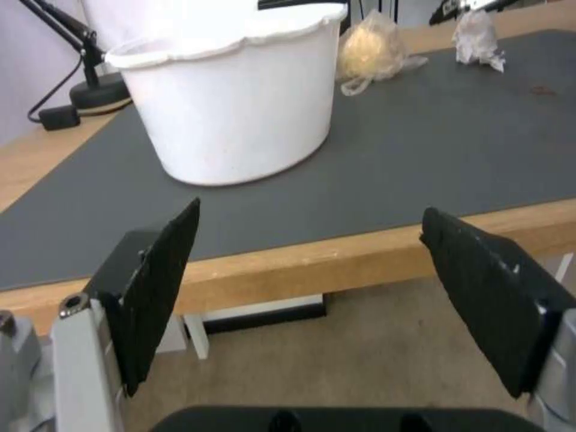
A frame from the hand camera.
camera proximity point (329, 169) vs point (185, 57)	Point (185, 57).
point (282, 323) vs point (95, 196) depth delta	87cm.
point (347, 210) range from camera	21cm.
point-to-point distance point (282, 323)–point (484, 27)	95cm.
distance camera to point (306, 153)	27cm.
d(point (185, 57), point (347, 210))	14cm.
